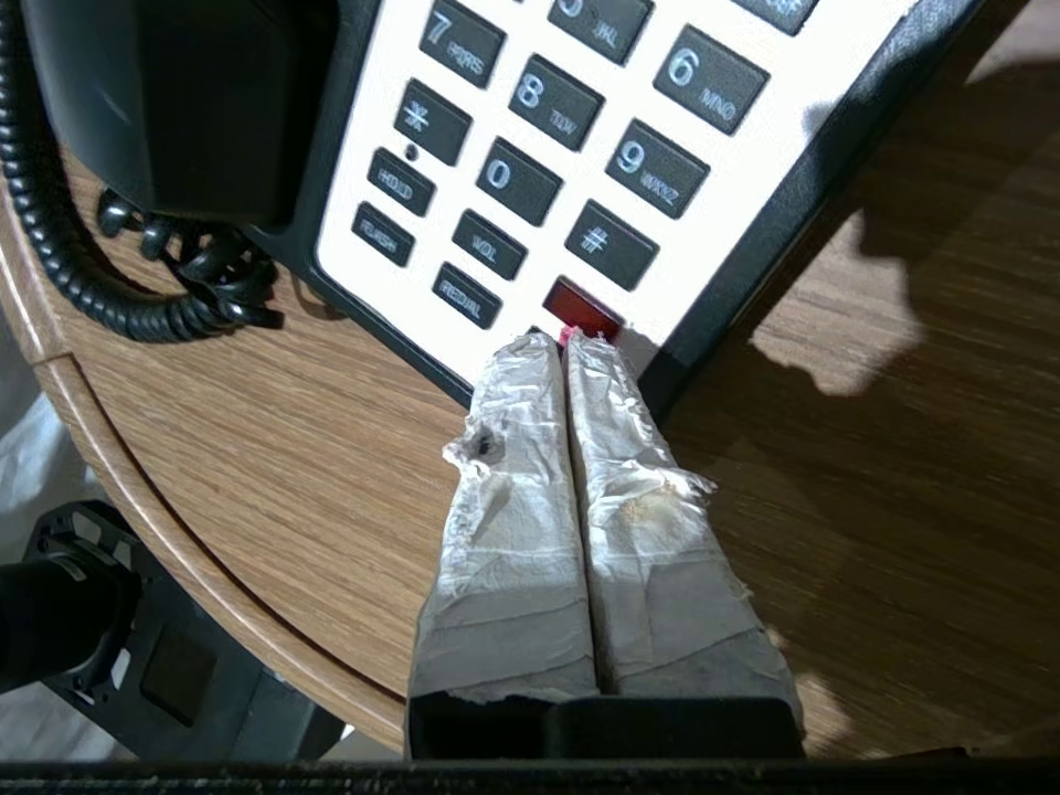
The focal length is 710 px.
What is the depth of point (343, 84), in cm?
12.4
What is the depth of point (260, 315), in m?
0.164
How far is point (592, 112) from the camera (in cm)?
10.9
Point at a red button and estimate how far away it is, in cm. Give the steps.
Pixel: (570, 305)
Edge pixels: (551, 290), (615, 337)
Span in the image = sqrt((615 - 551)**2 + (337 - 290)**2) = 79 px
Physical span ~ 1.4 cm
Distance = focal length * physical span / span in the image = 710 * 1.4 / 79 = 12.6 cm
